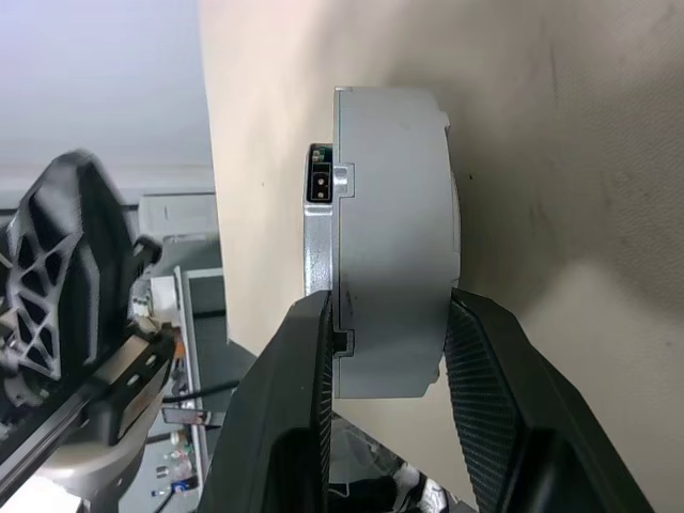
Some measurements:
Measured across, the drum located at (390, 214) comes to 3.5 cm.
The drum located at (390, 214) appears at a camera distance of 8.7 cm.
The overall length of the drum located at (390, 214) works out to 7.7 cm.
